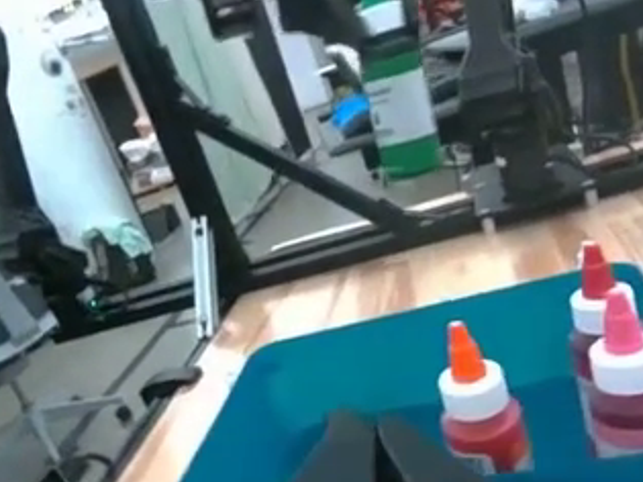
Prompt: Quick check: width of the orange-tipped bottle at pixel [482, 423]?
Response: Side to side, the width of the orange-tipped bottle at pixel [482, 423] is about 2.7 cm.

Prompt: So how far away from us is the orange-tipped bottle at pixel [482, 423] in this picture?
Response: The z-distance from the camera to the orange-tipped bottle at pixel [482, 423] is 27.4 cm.

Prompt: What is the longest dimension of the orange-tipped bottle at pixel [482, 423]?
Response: Lengthwise, the orange-tipped bottle at pixel [482, 423] comes in at around 6.6 cm.

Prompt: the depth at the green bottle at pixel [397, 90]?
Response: The camera sees the green bottle at pixel [397, 90] at a depth of 37.5 cm.

